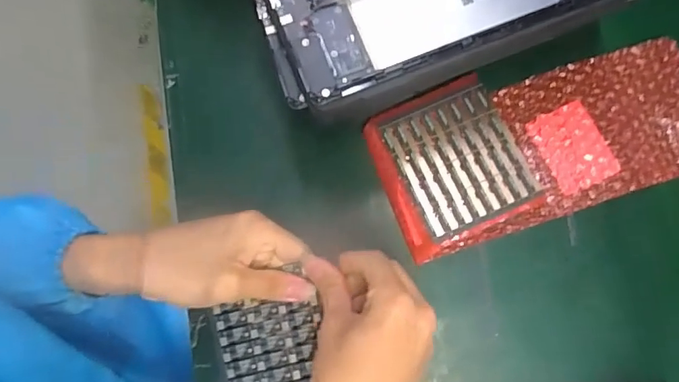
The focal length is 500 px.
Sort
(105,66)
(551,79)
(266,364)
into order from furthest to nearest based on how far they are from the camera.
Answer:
(105,66) > (551,79) > (266,364)

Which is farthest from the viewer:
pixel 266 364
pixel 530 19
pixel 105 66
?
pixel 105 66

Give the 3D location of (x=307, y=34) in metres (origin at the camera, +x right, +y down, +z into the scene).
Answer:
(-0.020, -0.101, 0.326)

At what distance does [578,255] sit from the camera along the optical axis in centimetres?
38.5

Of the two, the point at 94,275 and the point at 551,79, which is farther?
the point at 551,79

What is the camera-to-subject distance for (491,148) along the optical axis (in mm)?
393

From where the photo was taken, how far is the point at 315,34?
0.325 meters

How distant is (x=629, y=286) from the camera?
1.214 ft

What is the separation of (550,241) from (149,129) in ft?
3.453

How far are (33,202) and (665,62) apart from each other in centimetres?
51.6

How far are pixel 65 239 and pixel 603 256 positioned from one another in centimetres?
39.5

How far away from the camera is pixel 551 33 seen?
33.4cm

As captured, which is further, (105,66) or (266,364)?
(105,66)

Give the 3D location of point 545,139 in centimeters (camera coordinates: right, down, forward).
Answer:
(17.5, -4.4, 40.9)

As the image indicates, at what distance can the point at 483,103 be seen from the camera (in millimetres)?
404

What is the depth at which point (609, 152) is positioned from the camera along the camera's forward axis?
39.5 cm

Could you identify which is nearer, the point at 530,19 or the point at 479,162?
the point at 530,19

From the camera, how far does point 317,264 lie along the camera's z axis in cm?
36.9

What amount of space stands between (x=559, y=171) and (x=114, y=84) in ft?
3.491

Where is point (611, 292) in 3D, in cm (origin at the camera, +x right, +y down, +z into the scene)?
(21.3, 8.0, 37.2)

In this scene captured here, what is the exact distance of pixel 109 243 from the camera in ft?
1.166

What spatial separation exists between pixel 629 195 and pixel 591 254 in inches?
2.27

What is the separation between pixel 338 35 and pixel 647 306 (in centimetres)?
30.6
